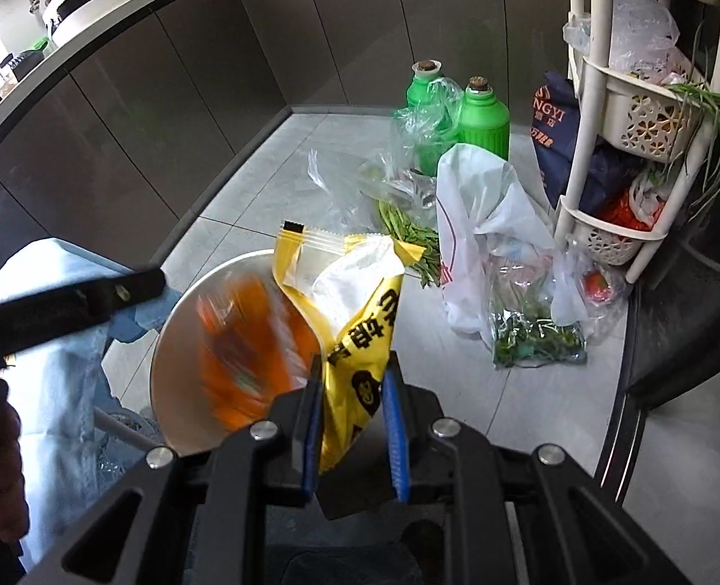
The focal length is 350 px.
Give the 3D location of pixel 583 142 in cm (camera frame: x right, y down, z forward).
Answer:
(34.5, -22.5, 41.1)

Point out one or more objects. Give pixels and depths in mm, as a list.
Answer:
- yellow wrapper [350,319]: 118 mm
- navy bag [557,122]: 542 mm

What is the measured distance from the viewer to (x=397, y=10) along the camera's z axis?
757mm

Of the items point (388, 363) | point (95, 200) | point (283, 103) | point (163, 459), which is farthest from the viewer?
point (283, 103)

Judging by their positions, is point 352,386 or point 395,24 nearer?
point 352,386

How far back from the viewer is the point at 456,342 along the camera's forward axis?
70.2 centimetres

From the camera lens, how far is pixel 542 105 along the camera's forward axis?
55.8cm

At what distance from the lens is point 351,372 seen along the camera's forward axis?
0.113 meters

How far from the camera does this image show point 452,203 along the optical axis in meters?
0.637

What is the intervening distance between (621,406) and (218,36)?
1555 mm

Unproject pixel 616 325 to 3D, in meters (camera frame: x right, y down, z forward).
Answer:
(0.565, 0.081, 0.603)

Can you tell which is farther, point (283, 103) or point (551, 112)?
point (283, 103)

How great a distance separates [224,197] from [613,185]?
118.2 centimetres

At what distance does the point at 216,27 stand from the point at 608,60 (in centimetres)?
119.2

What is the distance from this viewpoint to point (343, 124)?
47.61 inches

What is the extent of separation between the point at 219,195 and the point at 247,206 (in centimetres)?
17.8

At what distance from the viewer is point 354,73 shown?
104.8cm

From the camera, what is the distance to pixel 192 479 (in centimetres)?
6.5
